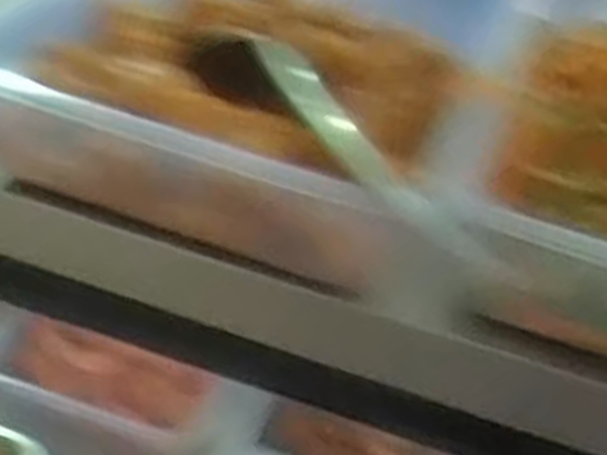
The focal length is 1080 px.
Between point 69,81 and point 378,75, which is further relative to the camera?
point 378,75

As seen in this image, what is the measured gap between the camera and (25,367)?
3.240 ft

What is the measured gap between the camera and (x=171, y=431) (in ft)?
3.251

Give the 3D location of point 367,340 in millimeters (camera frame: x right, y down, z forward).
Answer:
(28, 51, 491)

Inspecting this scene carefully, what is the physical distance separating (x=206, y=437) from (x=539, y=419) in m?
0.566

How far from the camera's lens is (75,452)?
976mm

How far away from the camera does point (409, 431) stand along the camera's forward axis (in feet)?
1.717

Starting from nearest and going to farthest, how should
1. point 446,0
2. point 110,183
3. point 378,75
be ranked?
point 110,183 < point 378,75 < point 446,0

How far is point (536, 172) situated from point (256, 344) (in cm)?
15.0

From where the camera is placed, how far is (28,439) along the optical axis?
37.98 inches

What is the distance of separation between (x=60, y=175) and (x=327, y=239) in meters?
0.130

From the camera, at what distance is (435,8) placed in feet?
2.273

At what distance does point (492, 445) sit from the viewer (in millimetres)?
503

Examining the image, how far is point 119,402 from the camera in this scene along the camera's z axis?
99.4 cm

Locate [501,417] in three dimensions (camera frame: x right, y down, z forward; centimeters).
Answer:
(8.7, 8.5, 48.9)

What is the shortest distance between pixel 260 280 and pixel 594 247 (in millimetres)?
146

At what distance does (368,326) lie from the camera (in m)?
0.486

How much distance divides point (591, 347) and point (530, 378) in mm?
28

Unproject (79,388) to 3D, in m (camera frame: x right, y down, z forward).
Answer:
(-0.211, 0.152, 0.991)

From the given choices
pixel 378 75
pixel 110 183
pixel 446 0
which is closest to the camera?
pixel 110 183

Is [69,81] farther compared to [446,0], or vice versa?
[446,0]

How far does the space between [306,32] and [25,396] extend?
524 mm
